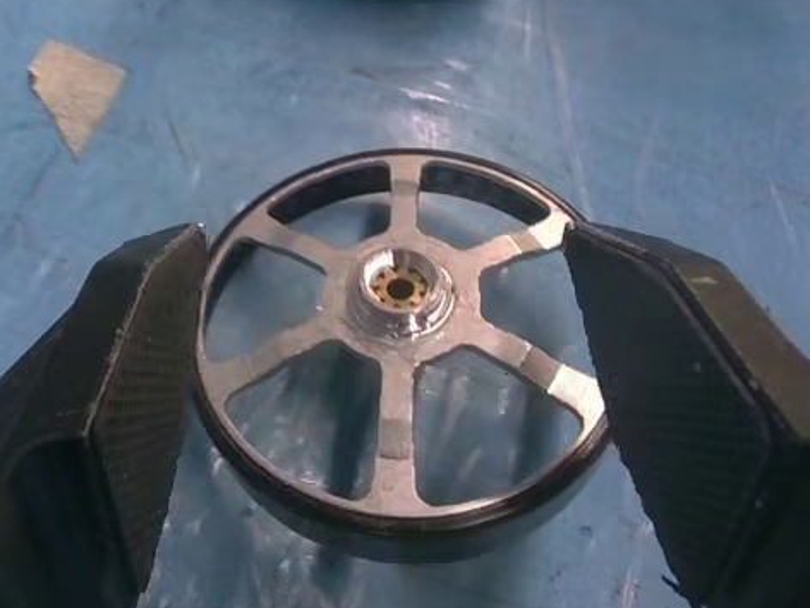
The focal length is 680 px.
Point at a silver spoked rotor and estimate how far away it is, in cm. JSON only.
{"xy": [402, 292], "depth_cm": 12.2}
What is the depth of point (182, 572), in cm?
12.1
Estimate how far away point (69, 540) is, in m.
0.063
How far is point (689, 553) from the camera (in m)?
0.071
